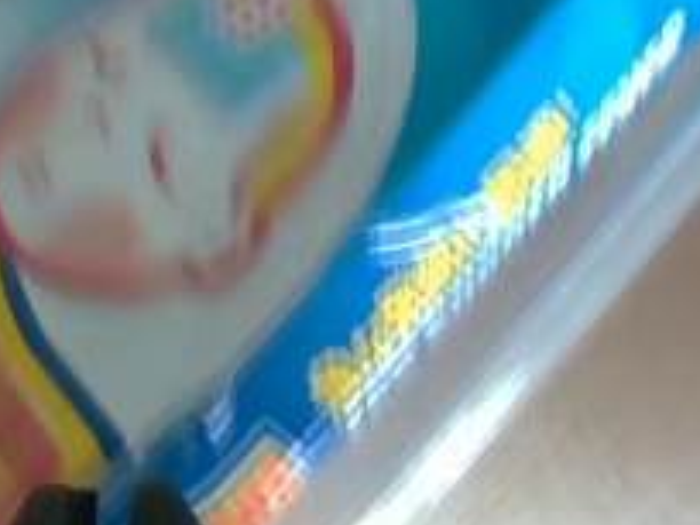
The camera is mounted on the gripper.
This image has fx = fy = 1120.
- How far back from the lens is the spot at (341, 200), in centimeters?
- It's roughly 12.9 centimeters from the lens.
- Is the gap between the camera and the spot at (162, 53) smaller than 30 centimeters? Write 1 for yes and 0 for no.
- 1
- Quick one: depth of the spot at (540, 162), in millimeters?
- 129 millimeters from the camera.
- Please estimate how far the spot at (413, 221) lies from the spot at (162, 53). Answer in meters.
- My estimate is 0.050 meters.
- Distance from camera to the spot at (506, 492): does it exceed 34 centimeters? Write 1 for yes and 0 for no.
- 0
